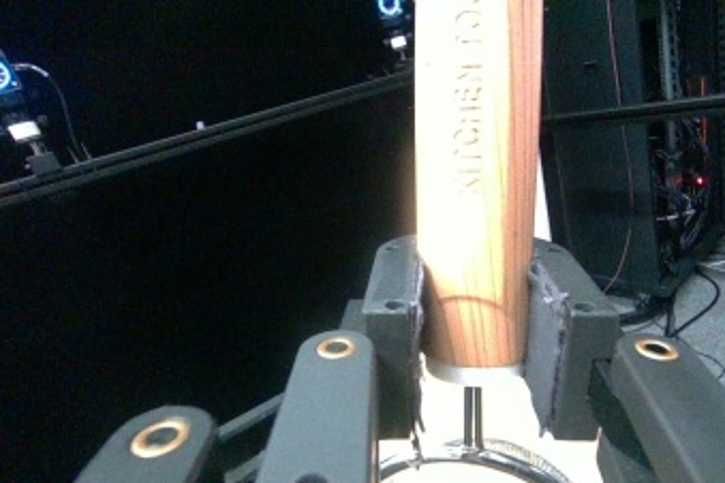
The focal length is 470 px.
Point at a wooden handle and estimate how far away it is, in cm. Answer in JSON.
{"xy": [477, 37], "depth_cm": 8.4}
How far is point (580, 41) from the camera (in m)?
1.373
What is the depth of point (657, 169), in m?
1.609
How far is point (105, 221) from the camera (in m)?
0.973
